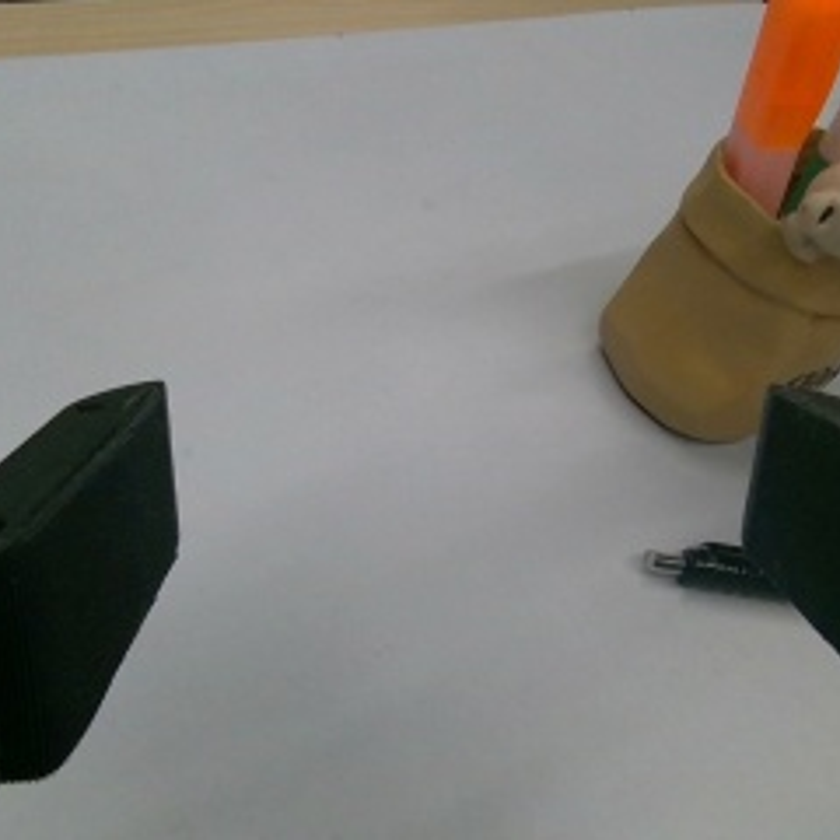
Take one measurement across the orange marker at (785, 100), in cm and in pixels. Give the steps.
Physical span: about 1.9 cm
Edges: (745, 88), (819, 110)
Span in pixels = sqrt((819 - 745)^2 + (110 - 88)^2) = 77 px
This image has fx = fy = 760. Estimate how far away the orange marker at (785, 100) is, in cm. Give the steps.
Depth = focal length * physical span / span in pixels = 760 * 1.9 / 77 = 18.8 cm
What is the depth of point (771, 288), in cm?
20.7
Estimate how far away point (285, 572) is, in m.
0.200
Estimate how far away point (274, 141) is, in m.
0.323
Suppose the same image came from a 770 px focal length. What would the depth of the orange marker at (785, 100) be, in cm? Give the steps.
Depth = focal length * physical span / span in pixels = 770 * 1.9 / 77 = 19.0 cm
